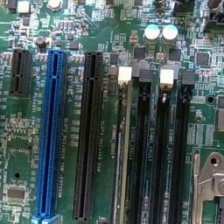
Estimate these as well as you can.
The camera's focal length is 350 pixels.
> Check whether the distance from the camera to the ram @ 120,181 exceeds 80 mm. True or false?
True
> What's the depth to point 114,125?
About 189 mm
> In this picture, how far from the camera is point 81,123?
About 182 mm
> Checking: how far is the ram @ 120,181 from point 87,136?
About 30 mm
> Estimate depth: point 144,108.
About 184 mm
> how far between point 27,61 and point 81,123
About 46 mm
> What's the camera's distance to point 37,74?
About 196 mm
